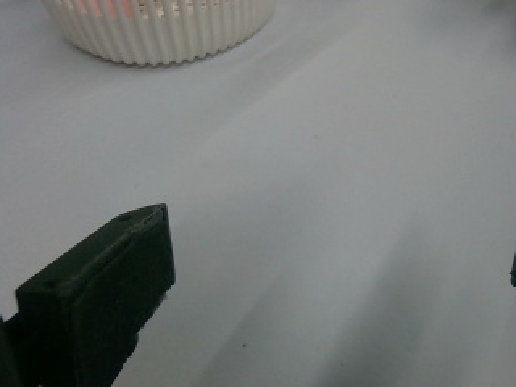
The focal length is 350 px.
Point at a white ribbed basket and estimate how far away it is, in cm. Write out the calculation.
Location: (126, 29)
Edges: (63, 32), (253, 32)
Span in the image = 253 − 63 = 190 px
True span ≈ 11.0 cm
Depth = focal length × true span ÷ span in the image = 350 × 11.0 ÷ 190 = 20.3 cm
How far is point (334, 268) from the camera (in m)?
0.146
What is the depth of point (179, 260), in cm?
14.1
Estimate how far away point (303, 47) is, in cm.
24.4
